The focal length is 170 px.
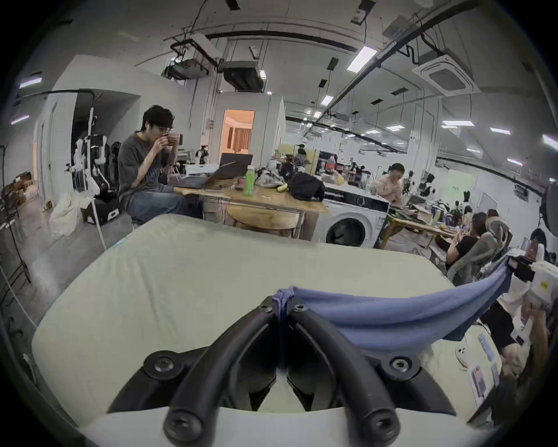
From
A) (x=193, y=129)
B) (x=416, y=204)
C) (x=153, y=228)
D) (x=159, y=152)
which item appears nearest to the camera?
(x=153, y=228)

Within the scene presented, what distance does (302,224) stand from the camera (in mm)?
1365

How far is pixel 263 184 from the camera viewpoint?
3.893 ft

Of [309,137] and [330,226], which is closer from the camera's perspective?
[330,226]

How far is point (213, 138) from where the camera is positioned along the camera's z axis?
5170mm

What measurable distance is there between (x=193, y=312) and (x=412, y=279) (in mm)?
1044

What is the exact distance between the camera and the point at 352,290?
602 millimetres

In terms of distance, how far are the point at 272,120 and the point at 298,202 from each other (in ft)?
17.548

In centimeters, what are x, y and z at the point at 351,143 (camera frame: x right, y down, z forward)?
(339.3, -376.8, 671.7)

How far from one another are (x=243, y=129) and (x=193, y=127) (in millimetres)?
1825

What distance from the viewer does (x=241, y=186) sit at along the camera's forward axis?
107.6 cm

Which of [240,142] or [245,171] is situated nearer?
[245,171]

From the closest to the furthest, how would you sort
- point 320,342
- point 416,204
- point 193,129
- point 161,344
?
point 320,342
point 161,344
point 416,204
point 193,129

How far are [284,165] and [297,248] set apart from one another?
174.0 cm

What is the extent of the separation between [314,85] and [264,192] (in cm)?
792.9

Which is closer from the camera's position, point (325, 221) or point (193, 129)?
point (325, 221)

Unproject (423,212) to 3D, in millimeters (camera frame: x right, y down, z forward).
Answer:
(1386, -110, 1200)

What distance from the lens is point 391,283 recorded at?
2.178 ft

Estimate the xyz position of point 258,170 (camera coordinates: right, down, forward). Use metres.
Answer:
(-0.157, -0.404, 1.214)

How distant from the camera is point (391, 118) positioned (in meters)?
5.411

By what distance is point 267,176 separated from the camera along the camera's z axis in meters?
1.185

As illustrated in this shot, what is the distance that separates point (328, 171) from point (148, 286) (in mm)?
1457

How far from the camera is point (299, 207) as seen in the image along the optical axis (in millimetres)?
957
